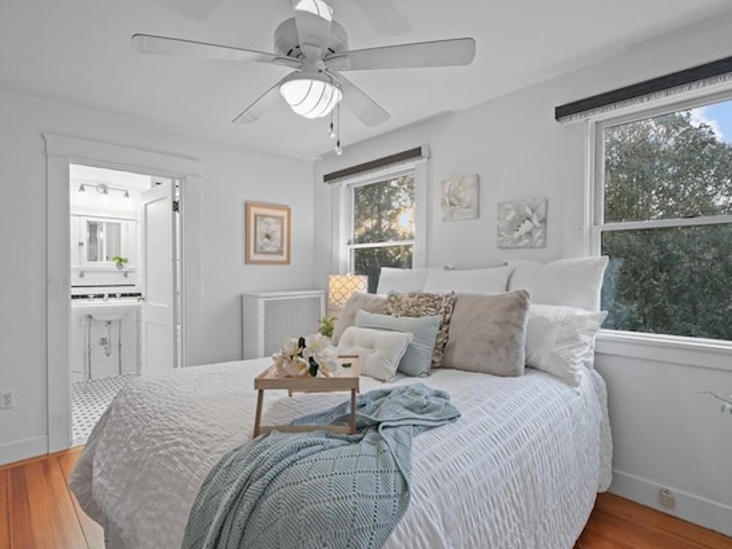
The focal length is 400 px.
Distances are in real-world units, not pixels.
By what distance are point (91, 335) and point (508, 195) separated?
4661 mm

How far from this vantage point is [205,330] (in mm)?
3580

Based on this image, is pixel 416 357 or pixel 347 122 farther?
pixel 347 122

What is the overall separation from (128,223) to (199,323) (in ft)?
8.53

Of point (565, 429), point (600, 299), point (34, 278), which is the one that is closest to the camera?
point (565, 429)

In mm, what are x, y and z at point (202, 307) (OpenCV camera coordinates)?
(-1460, 299, 3559)

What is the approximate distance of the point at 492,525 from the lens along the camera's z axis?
1116 millimetres

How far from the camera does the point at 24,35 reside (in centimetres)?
201

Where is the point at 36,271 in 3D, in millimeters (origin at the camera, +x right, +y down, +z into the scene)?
(-2282, -18, 2772)

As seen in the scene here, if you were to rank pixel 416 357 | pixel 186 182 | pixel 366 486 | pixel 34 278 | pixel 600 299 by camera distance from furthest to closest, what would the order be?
pixel 186 182 > pixel 34 278 > pixel 600 299 > pixel 416 357 > pixel 366 486

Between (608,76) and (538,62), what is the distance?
393 millimetres

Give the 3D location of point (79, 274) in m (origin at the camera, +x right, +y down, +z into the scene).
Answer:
(-3.48, 0.00, 4.85)

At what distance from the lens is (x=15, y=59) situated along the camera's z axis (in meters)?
2.24

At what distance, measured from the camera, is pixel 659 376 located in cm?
201

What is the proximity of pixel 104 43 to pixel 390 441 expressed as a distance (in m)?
2.39

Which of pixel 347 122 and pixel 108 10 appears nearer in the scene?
pixel 108 10

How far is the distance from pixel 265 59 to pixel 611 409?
2.46 m

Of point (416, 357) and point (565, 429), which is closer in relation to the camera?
point (565, 429)

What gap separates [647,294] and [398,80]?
6.24 ft

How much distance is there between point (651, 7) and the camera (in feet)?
5.90

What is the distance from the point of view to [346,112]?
3015 mm

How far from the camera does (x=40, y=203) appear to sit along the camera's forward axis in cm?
278

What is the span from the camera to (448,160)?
9.90 feet
